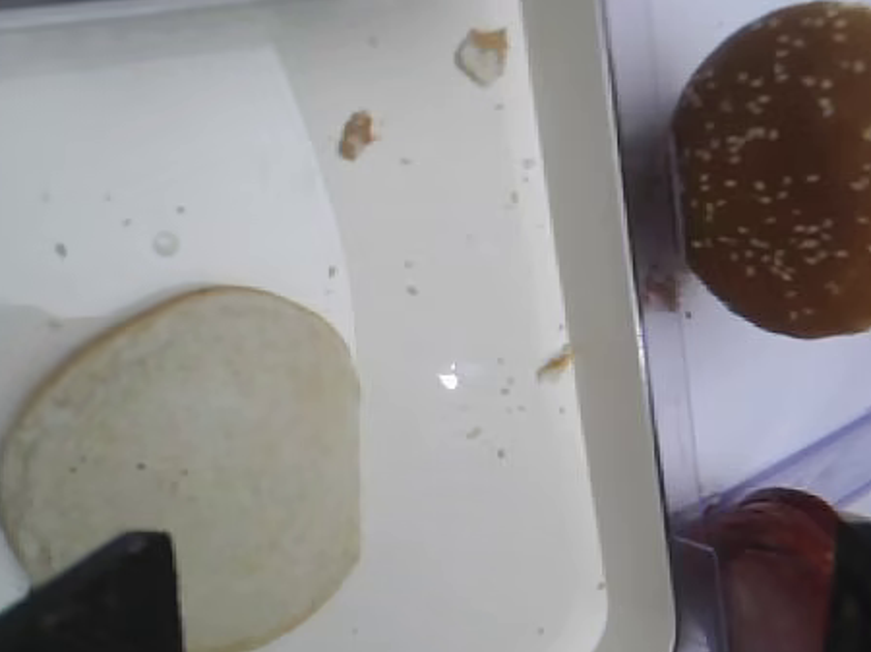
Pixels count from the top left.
By how much should the gripper move forward to bring its tips level with the tray at (x=99, y=157)? Answer in centimeters. Answer in JSON.
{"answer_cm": 11.4}
How far left or right should I steer the arm to line up with the tray at (x=99, y=157)? Answer in centimeters. Answer in JSON. Use signs: + is right.
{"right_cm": -8.9}
In the eye-in-hand camera, how far vertically is the tray at (x=99, y=157) from the gripper's approach line? Answer in centimeters. Answer in JSON. Count down as positive.
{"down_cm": -3.8}
